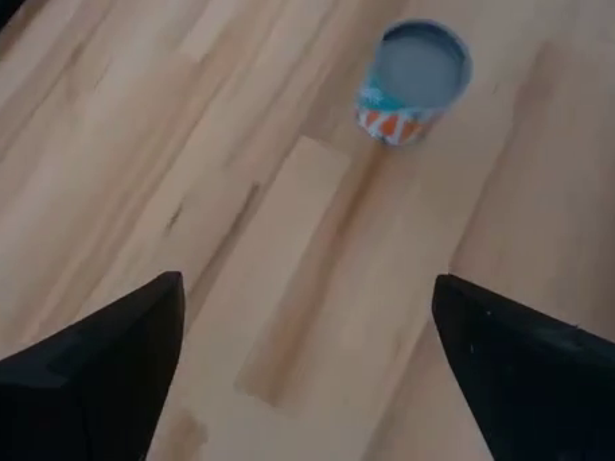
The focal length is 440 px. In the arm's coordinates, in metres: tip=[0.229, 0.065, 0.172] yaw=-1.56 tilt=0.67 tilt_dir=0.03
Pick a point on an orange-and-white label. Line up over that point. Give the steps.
Orange-and-white label: at (389, 123)
Going straight down, the gripper lands at: (299, 341)
Gap right in the image ~ 0.062 m
Gap up in the image ~ 0.141 m
Image right, in the arm's axes = (cos(yaw), sin(yaw)) = (cos(-1.56), sin(-1.56)) = (0.011, -1.000)
Image up, in the arm's axes = (-sin(yaw), cos(yaw)) = (1.000, 0.011)
Move = gap right * image right + gap up * image up = 0.062 * (0.011, -1.000) + 0.141 * (1.000, 0.011) = (0.142, -0.060) m
Goal = tip + move = (0.229, 0.065) + (0.142, -0.060) = (0.371, 0.005) m
Length of the move = sqrt(0.142**2 + (-0.060)**2) = 0.154 m
Lined up before moving (within 0.02 m)? 0.154 >= 0.02, so no
